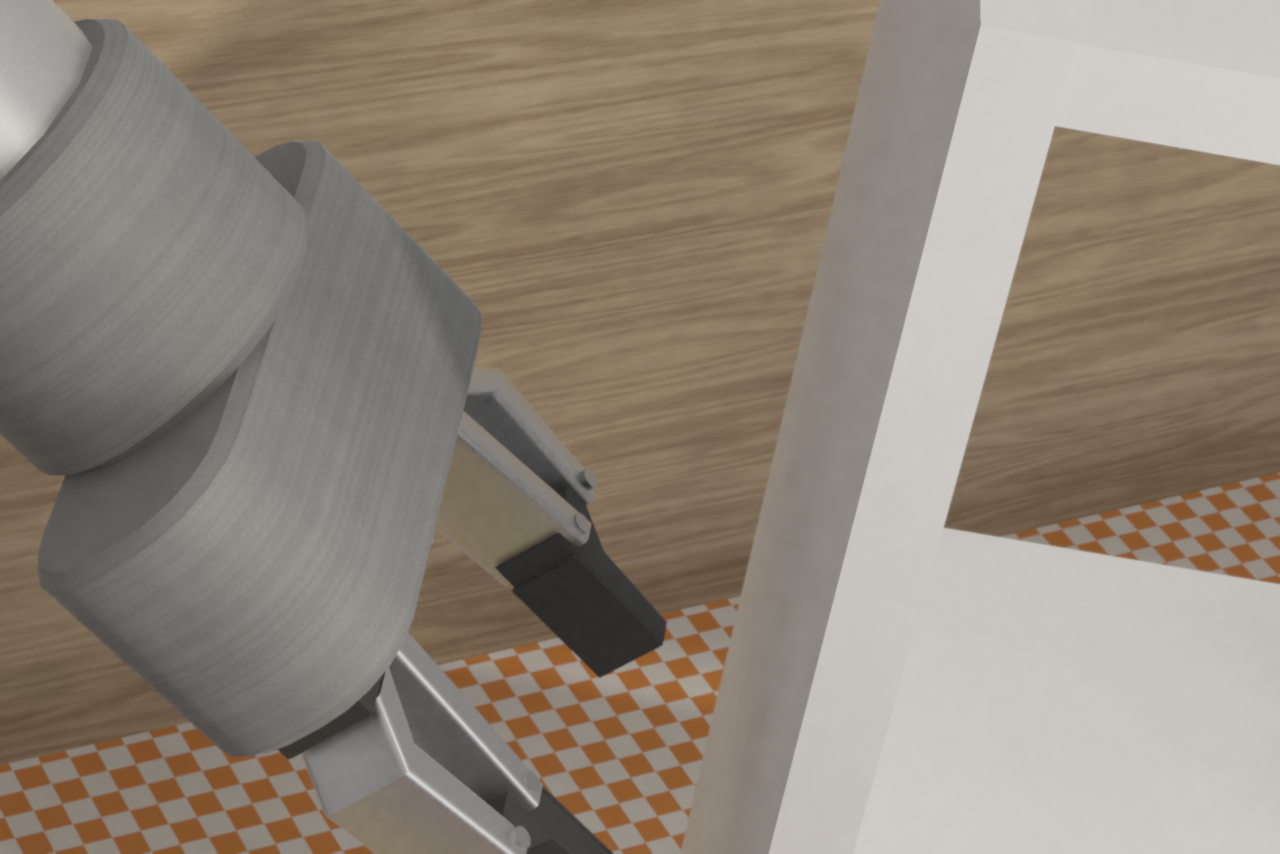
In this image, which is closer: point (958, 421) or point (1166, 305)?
The nearer one is point (958, 421).
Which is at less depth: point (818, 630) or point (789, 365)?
Point (818, 630) is closer to the camera.
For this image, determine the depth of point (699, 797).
Depth: 0.824 meters.
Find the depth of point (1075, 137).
It's about 1.109 meters away.
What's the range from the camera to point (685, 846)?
Around 0.841 meters.
